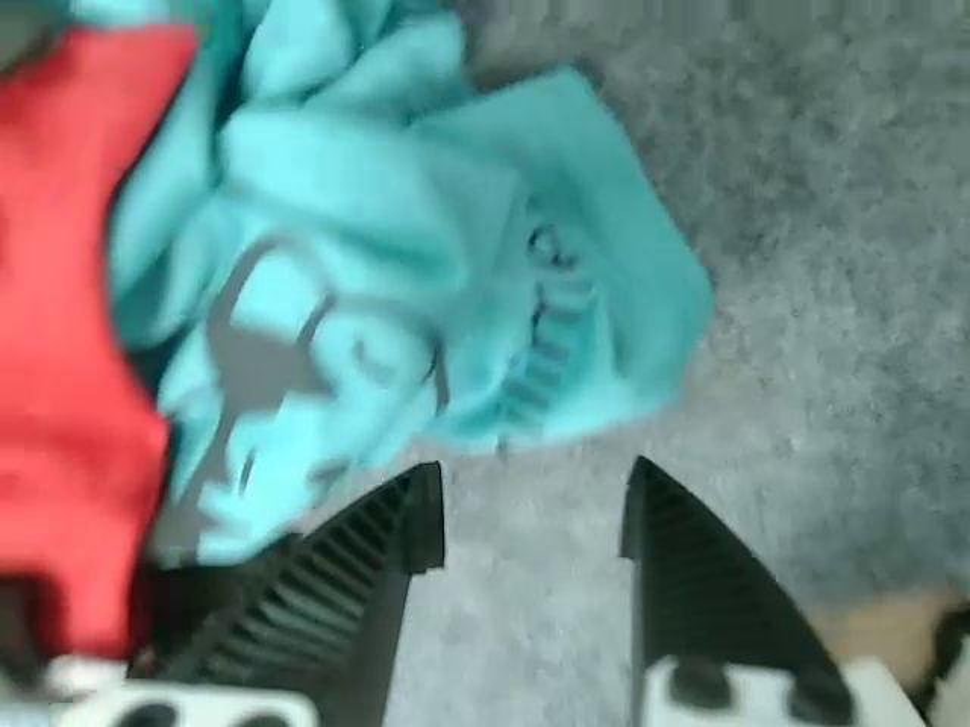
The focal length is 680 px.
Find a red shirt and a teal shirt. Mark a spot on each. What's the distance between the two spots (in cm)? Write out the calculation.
Red shirt: pixel (76, 303), depth ≈ 12.3 cm
Teal shirt: pixel (411, 290), depth ≈ 12.7 cm
Gap in the image plane ≈ 6.0 cm
Depth gap = 12.7 - 12.3 = 0.4 cm
Distance = √(gap in the image plane² + depth gap²) = √(6.0² + 0.4²) = 6.0 cm
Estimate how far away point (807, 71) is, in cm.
15.6
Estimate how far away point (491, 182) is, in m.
0.137
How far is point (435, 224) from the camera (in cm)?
12.6
